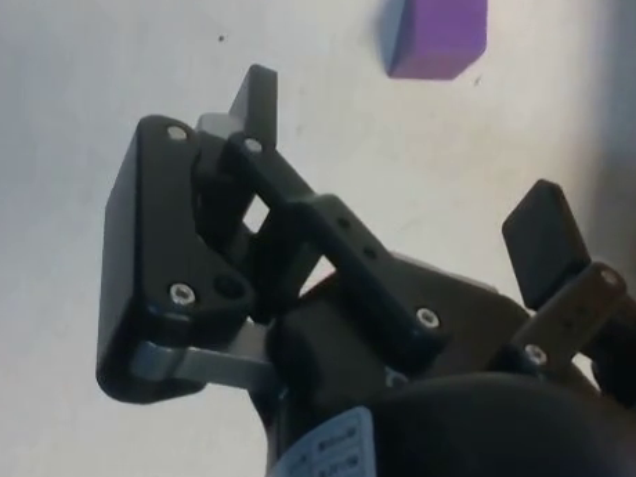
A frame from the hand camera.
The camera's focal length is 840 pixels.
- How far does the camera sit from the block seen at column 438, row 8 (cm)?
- Roughly 33.9 cm from the viewpoint.
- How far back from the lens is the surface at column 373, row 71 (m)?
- 0.372 m from the camera.
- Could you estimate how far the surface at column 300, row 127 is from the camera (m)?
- Roughly 0.385 m.
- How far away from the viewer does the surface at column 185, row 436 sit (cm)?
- Around 52.4 cm.
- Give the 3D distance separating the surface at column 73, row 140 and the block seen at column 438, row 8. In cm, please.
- Somewhere around 16.8 cm.
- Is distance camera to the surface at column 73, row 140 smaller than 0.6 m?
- Yes
